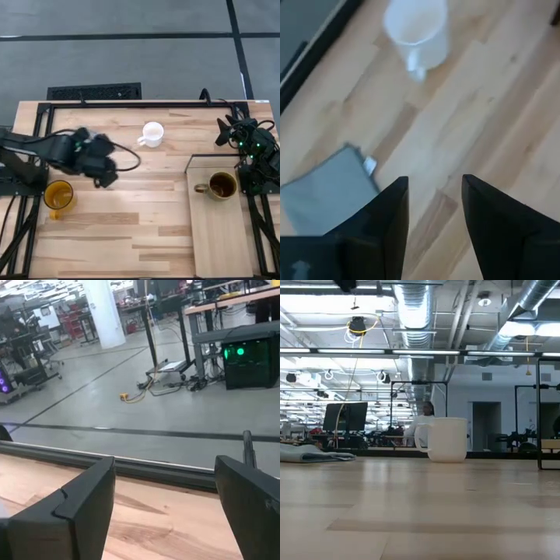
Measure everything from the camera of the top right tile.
gripper approach distance the grey-blue cloth at x=327, y=195 - 25.4 centimeters
in-hand camera vertical offset from the gripper axis to the grey-blue cloth at x=327, y=195 - 16.3 centimeters down
lateral correction for the grey-blue cloth at x=327, y=195 - 14.6 centimeters left
